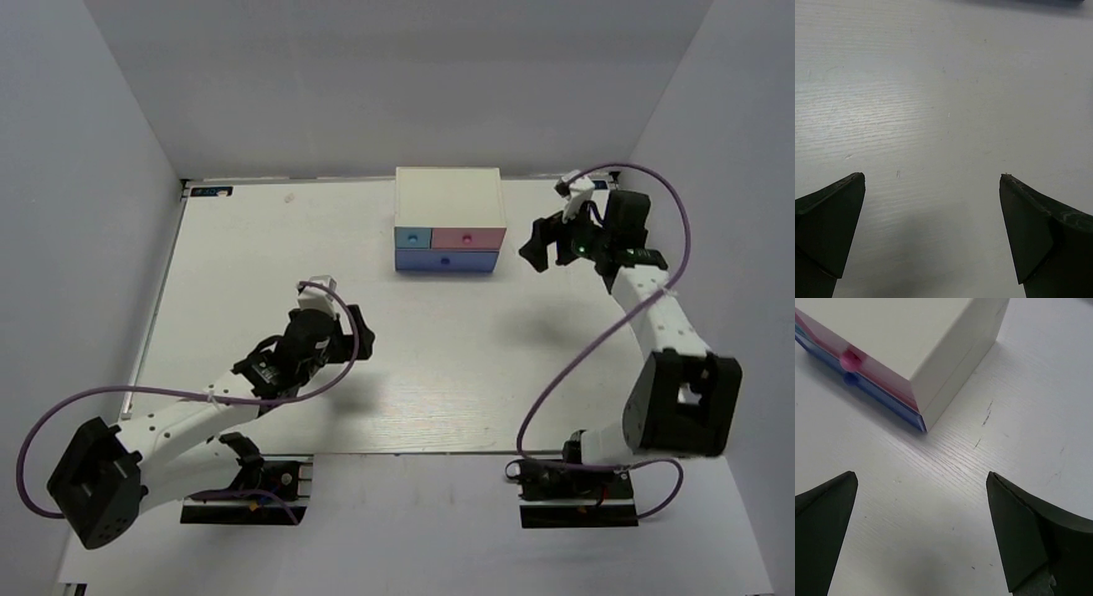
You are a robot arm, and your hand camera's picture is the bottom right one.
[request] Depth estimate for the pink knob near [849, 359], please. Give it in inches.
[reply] 8
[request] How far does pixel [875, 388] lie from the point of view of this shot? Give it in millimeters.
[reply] 275
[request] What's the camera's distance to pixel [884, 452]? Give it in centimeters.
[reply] 33
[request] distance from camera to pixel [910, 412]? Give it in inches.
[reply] 11
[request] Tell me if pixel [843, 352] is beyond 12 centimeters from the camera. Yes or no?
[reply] Yes.
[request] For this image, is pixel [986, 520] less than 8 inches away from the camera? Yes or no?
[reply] No.
